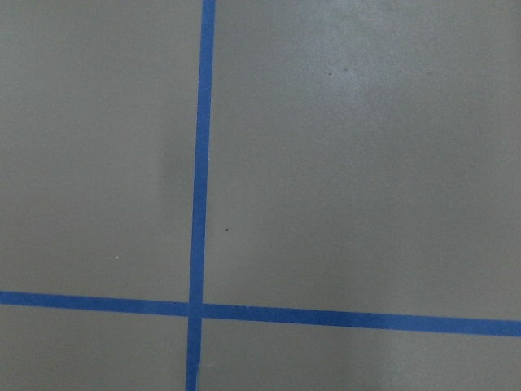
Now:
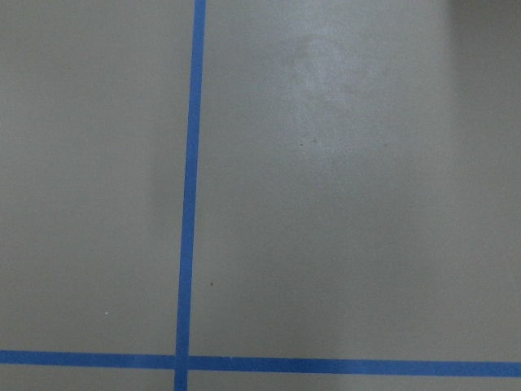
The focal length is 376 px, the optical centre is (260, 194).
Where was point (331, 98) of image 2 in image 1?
[367, 18]
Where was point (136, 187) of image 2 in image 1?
[144, 124]
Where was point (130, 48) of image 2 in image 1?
out of view
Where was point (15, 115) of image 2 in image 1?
[12, 44]
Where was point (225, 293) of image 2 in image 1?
[241, 240]
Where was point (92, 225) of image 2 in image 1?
[98, 165]
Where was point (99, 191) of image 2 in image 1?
[105, 127]
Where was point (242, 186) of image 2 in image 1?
[261, 123]
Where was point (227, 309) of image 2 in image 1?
[243, 257]
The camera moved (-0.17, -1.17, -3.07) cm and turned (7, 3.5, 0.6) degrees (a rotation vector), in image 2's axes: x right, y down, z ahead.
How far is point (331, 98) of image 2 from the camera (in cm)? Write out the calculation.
Same point in image 1: (367, 18)
Lens distortion: small
Corrected for the turn = (367, 18) rotated by (-7, -3.5, -0.6) degrees = (337, 72)
Parallax in y = 72 − 98 = -26 px
Pixels from centre = 72 − 194 = -122 px
Depth = (focal length × move down − pixels from centre × move ahead) / parallax = (376 × (-1.17) − (-122) × (-3.07)) / (-26) = (-439.92 − 374.54) / (-26) = -814.46 / (-26) = 31.3 cm
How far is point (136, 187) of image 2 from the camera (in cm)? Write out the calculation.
Same point in image 1: (144, 124)
Lens distortion: small
Corrected for the turn = (144, 124) rotated by (-7, -3.5, -0.6) degrees = (120, 171)
Parallax in x = 120 − 136 = -16 px
Pixels from centre = 120 − 260 = -140 px
Depth = (focal length × move right − pixels from centre × move ahead) / parallax = (376 × (-0.17) − (-140) × (-3.07)) / (-16) = (-63.92 − 429.8) / (-16) = -493.72 / (-16) = 30.9 cm
